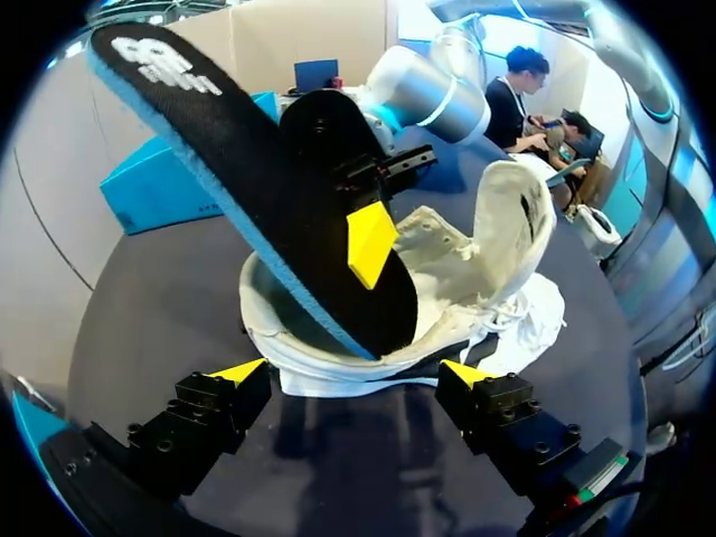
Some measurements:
The estimated depth of the point at <425, 461> from the camera is 5.6 inches.
The distance of the point at <501, 204> from the point at <425, 461> is about 7.8 inches.
Of the two, the point at <481, 141> and the point at <535, 215>, the farther is the point at <481, 141>.
Seen from the camera, the point at <451, 206> lies at a depth of 13.4 inches.
Between the point at <535, 215> and the point at <350, 266>, the distance is 3.8 inches.
From the viewpoint of this photo, the point at <501, 204> is 4.5 inches away.
